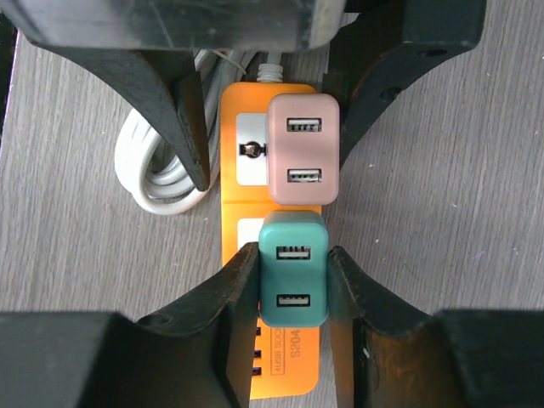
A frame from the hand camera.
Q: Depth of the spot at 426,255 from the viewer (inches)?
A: That's 8.4in.
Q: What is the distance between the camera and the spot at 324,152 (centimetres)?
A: 13.2cm, roughly.
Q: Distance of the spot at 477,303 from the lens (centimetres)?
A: Looks like 21.3cm.
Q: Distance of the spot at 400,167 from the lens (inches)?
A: Estimated at 8.4in.
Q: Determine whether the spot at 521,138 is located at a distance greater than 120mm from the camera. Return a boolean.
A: True
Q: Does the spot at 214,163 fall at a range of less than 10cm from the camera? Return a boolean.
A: False
